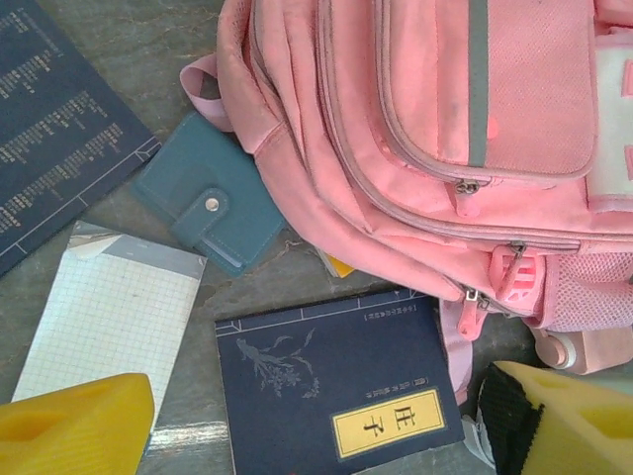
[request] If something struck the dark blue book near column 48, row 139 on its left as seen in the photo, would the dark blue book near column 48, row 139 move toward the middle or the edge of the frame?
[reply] the middle
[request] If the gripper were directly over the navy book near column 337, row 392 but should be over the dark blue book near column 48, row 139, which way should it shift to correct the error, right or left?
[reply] left
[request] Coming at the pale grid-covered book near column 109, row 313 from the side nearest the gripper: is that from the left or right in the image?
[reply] right
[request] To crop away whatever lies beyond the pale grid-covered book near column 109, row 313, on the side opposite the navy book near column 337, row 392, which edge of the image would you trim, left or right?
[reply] left
